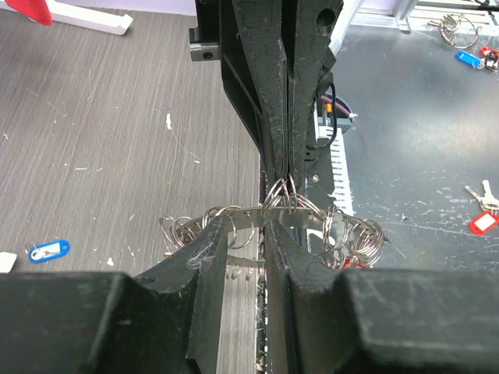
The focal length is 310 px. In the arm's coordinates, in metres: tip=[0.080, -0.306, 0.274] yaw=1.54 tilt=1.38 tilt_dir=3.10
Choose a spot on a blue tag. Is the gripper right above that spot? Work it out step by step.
Blue tag: at (40, 253)
Going straight down, the gripper lands at: (238, 301)
Error right in the image ≈ -0.254 m
Error up in the image ≈ 0.051 m
Image right, in the arm's axes = (cos(yaw), sin(yaw)) = (cos(1.54), sin(1.54)) = (0.031, 1.000)
Image up, in the arm's axes = (-sin(yaw), cos(yaw)) = (-1.000, 0.031)
Move = error right * image right + error up * image up = -0.254 * (0.031, 1.000) + 0.051 * (-1.000, 0.031) = (-0.059, -0.252) m
Target = tip + move = (0.080, -0.306) + (-0.059, -0.252) = (0.021, -0.558) m
Distance to move = sqrt((-0.059)^2 + (-0.252)^2) = 0.259 m
Lined up (within 0.02 m)? 0.259 >= 0.02, so no
